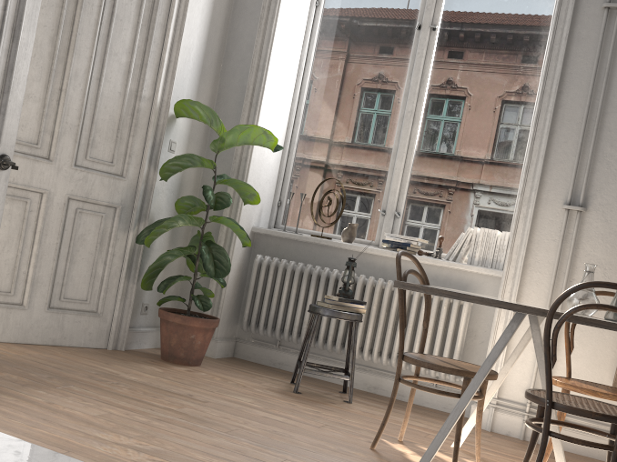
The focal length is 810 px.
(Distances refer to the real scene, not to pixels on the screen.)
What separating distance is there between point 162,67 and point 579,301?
9.48ft

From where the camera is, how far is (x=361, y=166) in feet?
18.9

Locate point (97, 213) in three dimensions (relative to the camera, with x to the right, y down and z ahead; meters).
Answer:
(-1.27, -0.11, 4.83)

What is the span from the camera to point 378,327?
5159 mm

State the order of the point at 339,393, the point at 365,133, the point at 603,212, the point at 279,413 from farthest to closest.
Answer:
1. the point at 365,133
2. the point at 339,393
3. the point at 603,212
4. the point at 279,413

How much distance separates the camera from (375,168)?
5715mm

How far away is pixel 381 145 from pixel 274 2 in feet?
4.01

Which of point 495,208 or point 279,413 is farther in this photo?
point 495,208

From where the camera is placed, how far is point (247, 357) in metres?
5.66

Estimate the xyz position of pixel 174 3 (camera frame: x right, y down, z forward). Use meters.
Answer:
(-0.83, -1.41, 5.02)

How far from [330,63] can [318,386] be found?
2353 mm

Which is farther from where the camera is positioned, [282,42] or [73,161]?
[282,42]

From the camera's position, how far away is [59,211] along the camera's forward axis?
15.2 ft

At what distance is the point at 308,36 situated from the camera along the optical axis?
5963 mm

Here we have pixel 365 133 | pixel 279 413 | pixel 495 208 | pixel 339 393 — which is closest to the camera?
pixel 279 413

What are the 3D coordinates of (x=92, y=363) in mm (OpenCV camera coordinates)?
(-1199, 734, 4398)

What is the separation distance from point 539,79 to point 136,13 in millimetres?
2596

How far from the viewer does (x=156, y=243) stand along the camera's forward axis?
17.3 ft

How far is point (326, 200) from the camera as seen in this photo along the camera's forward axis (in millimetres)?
5831

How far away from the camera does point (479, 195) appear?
5.43 metres

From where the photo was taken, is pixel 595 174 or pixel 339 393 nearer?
pixel 595 174

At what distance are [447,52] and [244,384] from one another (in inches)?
104

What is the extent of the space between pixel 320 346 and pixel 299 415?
1.22 meters
